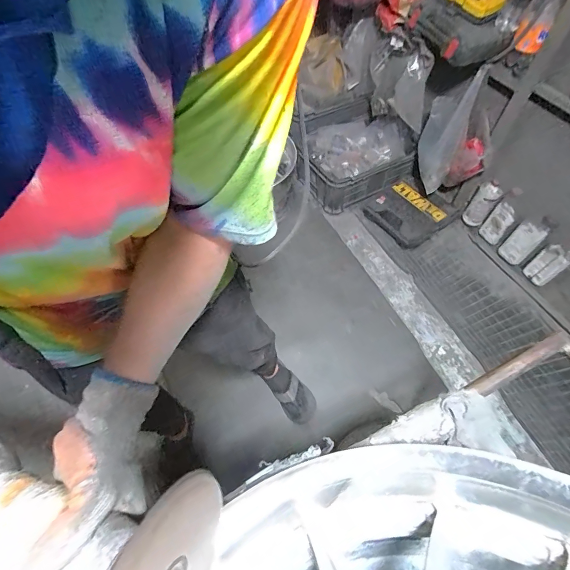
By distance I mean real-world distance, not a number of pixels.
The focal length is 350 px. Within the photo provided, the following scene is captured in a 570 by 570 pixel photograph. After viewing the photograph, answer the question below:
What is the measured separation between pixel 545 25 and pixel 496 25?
0.151 metres

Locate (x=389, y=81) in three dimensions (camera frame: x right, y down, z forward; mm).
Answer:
(395, -768, 1310)

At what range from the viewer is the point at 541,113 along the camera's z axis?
3.445 ft

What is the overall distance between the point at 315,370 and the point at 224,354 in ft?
1.835

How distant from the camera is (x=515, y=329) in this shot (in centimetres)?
123.3

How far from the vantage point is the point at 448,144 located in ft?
4.134

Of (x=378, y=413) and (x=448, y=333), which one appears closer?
(x=378, y=413)

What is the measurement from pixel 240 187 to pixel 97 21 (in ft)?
0.467

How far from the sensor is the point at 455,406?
405mm

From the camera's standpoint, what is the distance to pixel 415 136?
149.9 centimetres

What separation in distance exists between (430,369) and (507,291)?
523mm

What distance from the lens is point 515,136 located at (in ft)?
3.826

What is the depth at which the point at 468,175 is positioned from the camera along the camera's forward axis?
1.269 m

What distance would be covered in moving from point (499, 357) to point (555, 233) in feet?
1.531

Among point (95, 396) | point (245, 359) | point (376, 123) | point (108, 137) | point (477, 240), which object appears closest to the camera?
point (108, 137)

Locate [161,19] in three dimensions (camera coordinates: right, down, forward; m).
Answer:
(-0.055, -0.119, 0.155)

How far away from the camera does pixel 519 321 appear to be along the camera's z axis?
1241mm

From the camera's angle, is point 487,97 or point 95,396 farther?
point 487,97

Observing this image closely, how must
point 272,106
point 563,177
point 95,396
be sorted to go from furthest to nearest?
point 563,177
point 95,396
point 272,106

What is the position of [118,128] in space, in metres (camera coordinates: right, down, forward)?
(-0.092, -0.086, 0.191)

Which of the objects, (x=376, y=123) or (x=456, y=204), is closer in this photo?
(x=456, y=204)

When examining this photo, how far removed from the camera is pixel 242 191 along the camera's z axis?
285 millimetres

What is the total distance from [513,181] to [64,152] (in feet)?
4.775
